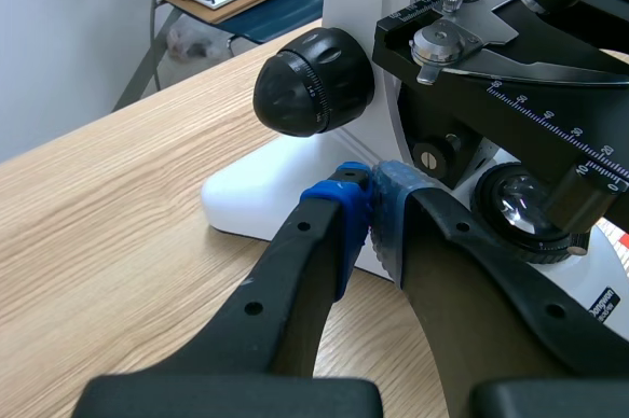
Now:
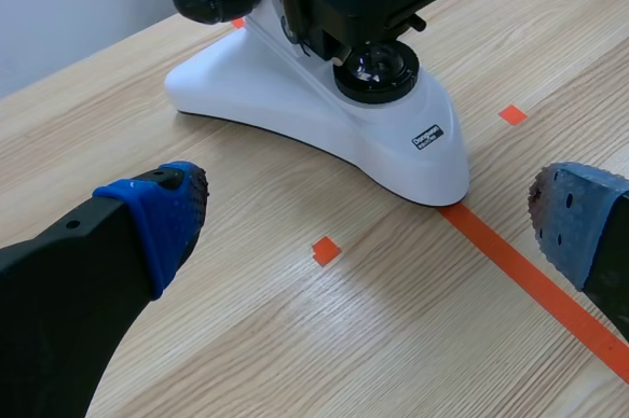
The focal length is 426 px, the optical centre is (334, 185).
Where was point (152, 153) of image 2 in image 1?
[180, 291]
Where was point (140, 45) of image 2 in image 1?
[142, 121]
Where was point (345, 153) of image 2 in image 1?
hidden
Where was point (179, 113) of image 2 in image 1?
[212, 230]
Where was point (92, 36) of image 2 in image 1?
[35, 70]
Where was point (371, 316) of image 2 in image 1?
out of view
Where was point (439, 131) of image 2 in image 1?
[615, 297]
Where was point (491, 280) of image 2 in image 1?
out of view
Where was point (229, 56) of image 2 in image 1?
[300, 166]
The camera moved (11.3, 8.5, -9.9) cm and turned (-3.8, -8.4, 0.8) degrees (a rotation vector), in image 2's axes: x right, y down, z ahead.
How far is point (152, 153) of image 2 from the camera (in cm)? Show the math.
Match in image 1: (180, 291)
Lens distortion: small
Without the rotation = (180, 291) rotated by (3.8, 8.4, -0.8) degrees = (250, 259)
Shift in y = 259 − 153 = 106 px
Pixels from centre = 259 − 185 = 74 px
Depth = (focal length × move down − pixels from centre × move ahead) / shift = (426 × 8.5 − 74 × (-9.9)) / 106 = (3621 − (-732.6)) / 106 = 4353.6 / 106 = 41.1 cm
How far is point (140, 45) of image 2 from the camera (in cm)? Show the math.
Match in image 1: (142, 121)
Lens distortion: small
Without the rotation = (142, 121) rotated by (3.8, 8.4, -0.8) degrees = (210, 98)
Shift in x = 210 − 140 = 70 px
Pixels from centre = 210 − 334 = -124 px
Depth = (focal length × move right − pixels from centre × move ahead) / shift = (426 × 11.3 − (-124) × (-9.9)) / 70 = (4813.8 − 1227.6) / 70 = 3586.2 / 70 = 51.2 cm
